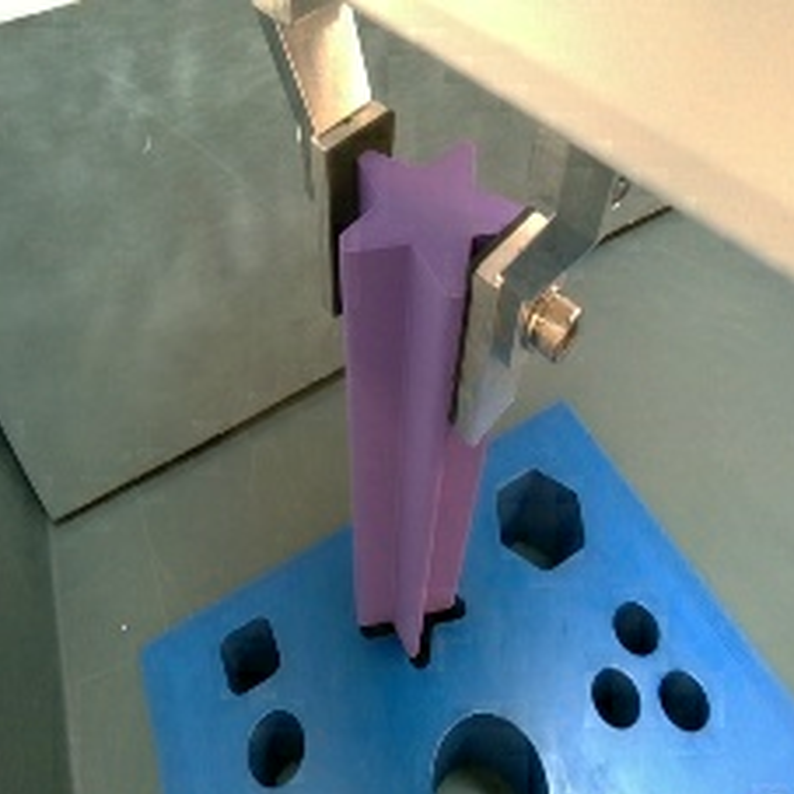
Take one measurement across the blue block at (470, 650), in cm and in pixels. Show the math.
Physical span: about 25.8 cm
Opposite edges: (145, 650), (753, 650)
Span in pixels = 753 - 145 = 608 px
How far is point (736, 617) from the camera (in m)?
0.28
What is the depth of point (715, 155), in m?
0.06
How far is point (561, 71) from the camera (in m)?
0.07
